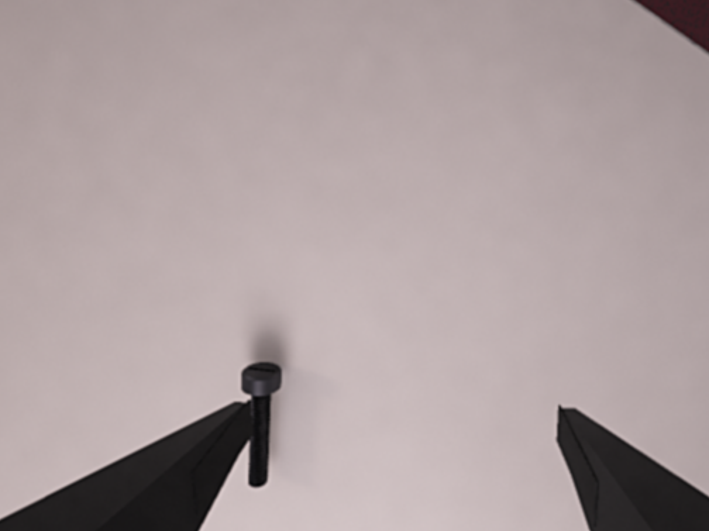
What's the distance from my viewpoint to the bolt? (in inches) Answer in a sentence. The bolt appears at a camera distance of 8.3in.
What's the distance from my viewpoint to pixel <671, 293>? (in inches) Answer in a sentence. Pixel <671, 293> appears at a camera distance of 8.3in.
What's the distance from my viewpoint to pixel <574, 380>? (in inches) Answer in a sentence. Pixel <574, 380> appears at a camera distance of 8.7in.
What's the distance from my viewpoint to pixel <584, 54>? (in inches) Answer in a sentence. Pixel <584, 54> appears at a camera distance of 7.6in.
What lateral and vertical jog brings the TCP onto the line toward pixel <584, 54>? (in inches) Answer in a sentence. The end effector points straight at pixel <584, 54> after shifting 2.9in right and 4.6in up.
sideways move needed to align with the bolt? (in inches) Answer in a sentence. Laterally, the bolt lies away from the gripper tips by 2.9in left.
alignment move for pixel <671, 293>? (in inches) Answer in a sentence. Pointing the fingers straight at pixel <671, 293> calls for a shift of 4.7in right and 0.4in up.
